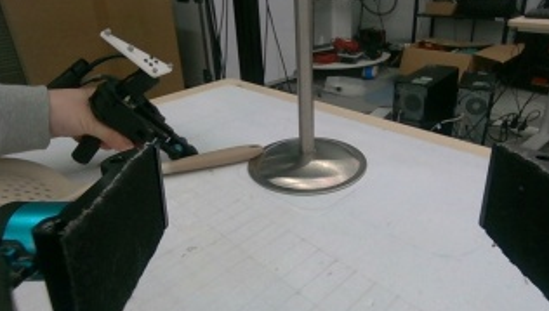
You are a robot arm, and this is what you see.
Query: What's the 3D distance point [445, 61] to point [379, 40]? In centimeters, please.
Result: 89.2 cm.
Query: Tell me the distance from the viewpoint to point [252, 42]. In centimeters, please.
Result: 154.5 cm.
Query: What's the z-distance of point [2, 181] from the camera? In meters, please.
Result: 0.421 m.
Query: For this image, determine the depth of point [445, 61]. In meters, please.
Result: 2.509 m.
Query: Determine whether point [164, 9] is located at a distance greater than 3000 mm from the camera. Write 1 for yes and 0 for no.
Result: 0
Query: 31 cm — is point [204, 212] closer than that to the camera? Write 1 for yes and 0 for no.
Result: 0
